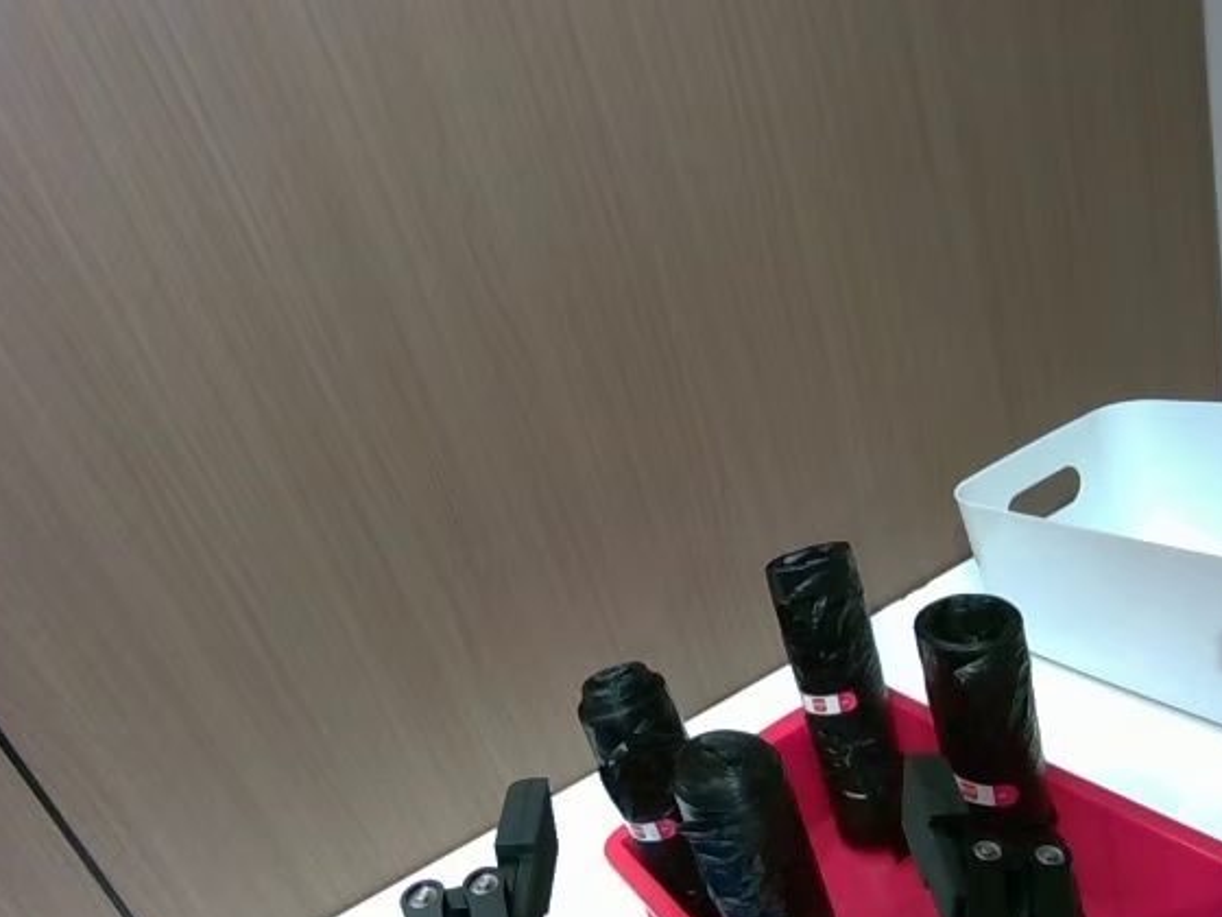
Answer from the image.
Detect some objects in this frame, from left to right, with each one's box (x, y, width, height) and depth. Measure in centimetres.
1. black plastic bag roll: [766, 541, 137, 308]; 42.0 cm
2. black plastic bag roll: [914, 594, 142, 229]; 32.1 cm

